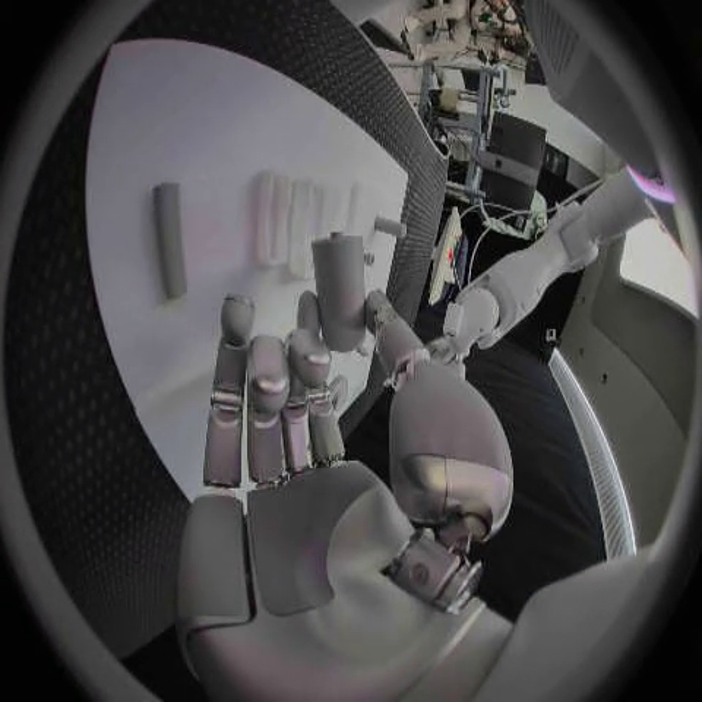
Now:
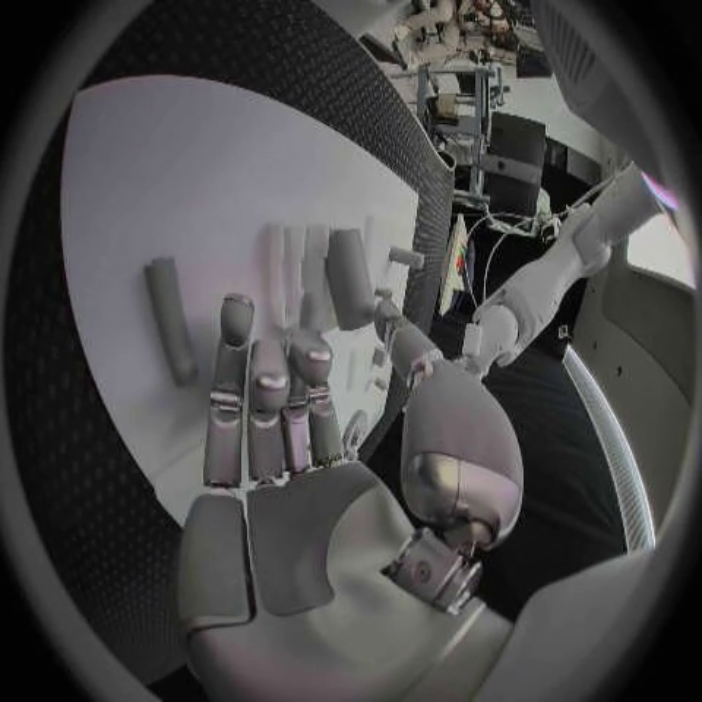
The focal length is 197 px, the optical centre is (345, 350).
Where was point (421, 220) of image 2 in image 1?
[411, 200]
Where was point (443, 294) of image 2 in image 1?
[434, 284]
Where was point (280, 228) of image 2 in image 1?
[270, 174]
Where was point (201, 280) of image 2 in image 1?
[199, 209]
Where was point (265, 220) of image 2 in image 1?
[259, 168]
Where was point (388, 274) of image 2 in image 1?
[373, 242]
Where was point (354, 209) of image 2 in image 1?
[341, 174]
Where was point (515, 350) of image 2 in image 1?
[496, 333]
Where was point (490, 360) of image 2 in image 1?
[471, 341]
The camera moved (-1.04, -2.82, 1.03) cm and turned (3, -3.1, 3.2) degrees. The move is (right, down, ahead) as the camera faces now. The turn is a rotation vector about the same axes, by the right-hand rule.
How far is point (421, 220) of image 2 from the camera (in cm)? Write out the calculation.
Same point in image 1: (411, 200)
Lens distortion: too large to triangulate
Depth by eye ~ 31.9 cm
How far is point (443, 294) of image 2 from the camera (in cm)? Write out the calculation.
Same point in image 1: (434, 284)
Lens distortion: too large to triangulate
Depth by eye ~ 121.8 cm
